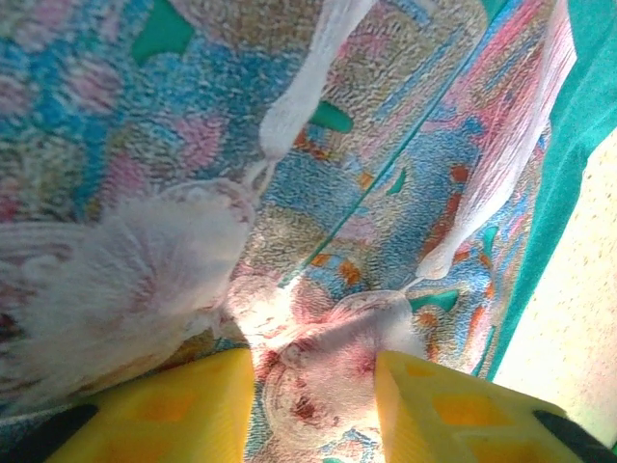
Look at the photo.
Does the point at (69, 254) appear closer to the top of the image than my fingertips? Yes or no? Yes
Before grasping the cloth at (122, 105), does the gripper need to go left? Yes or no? Yes
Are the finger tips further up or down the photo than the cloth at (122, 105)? Down
